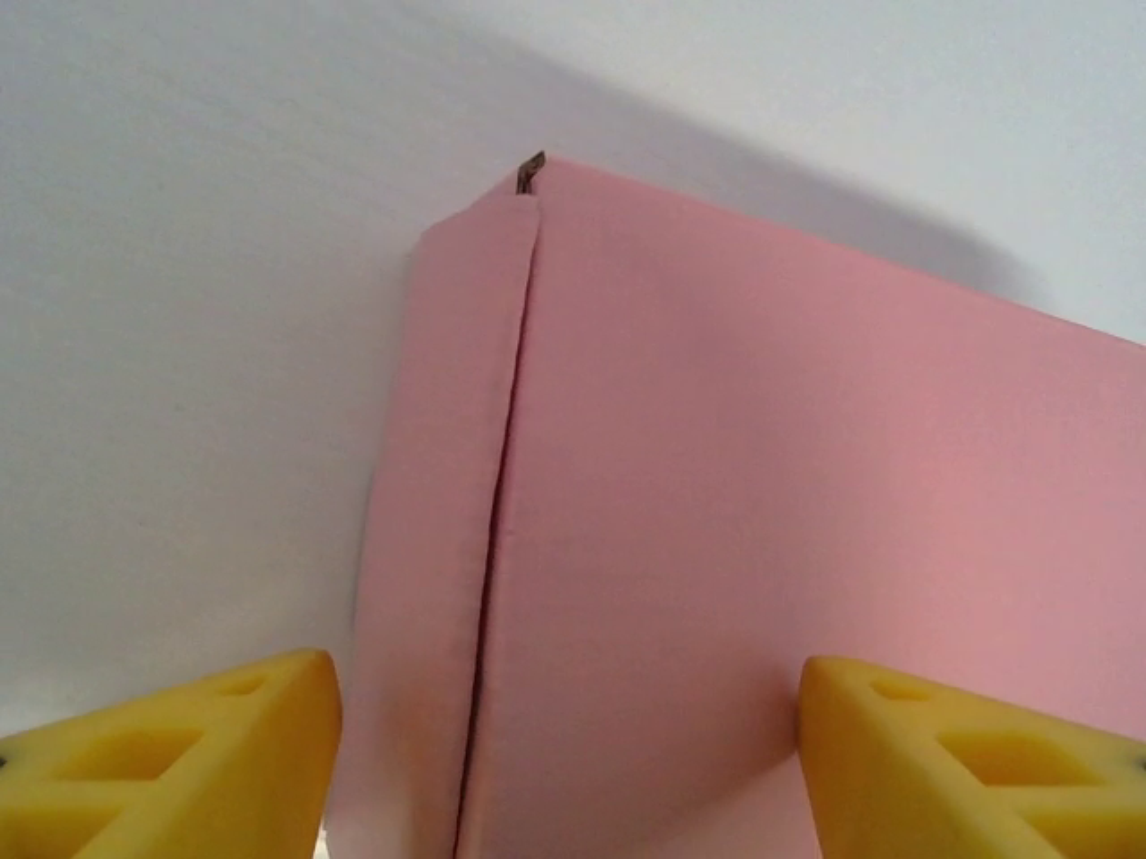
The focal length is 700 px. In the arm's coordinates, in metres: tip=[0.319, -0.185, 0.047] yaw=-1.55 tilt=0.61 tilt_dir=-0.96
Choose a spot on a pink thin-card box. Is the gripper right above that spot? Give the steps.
Pink thin-card box: at (770, 539)
Going straight down, the gripper lands at: (582, 689)
Gap right in the image ≈ 0.025 m
Gap up in the image ≈ 0.018 m
Image right, in the arm's axes = (cos(yaw), sin(yaw)) = (cos(-1.55), sin(-1.55)) = (0.021, -1.000)
Image up, in the arm's axes = (-sin(yaw), cos(yaw)) = (1.000, 0.021)
Move = gap right × image right + gap up × image up = 0.025 × (0.021, -1.000) + 0.018 × (1.000, 0.021) = (0.019, -0.025) m
Target = tip + move = (0.319, -0.185) + (0.019, -0.025) = (0.338, -0.210) m
Length of the move = √(0.019² + (-0.025)²) = 0.031 m
Lined up (within 0.02 m)? 0.031 ≥ 0.02, so no
